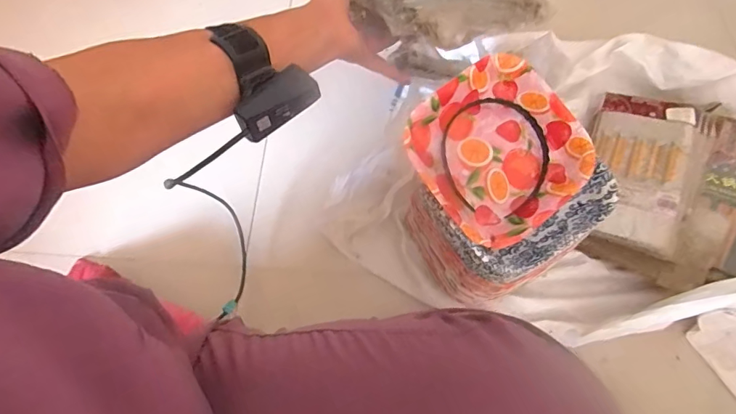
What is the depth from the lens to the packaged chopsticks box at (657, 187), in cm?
63.4
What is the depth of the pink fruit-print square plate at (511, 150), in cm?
48.4
